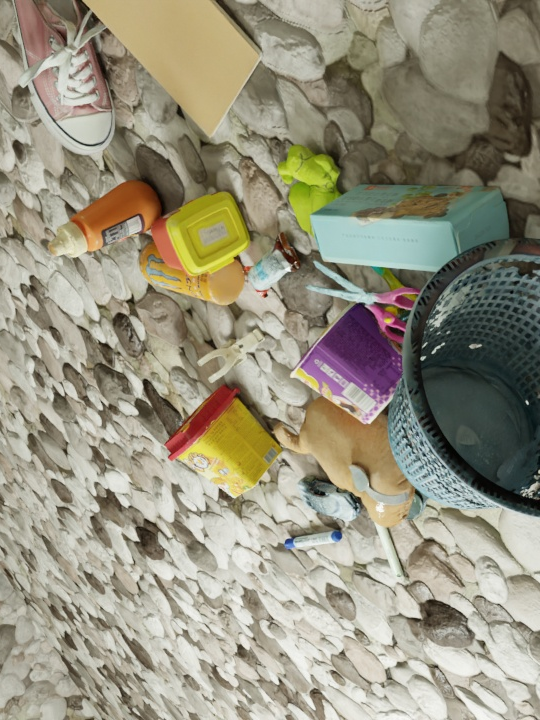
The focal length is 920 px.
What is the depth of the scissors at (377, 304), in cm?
88.9
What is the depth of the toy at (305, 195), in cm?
92.0
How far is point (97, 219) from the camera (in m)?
1.085
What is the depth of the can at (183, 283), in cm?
113.0
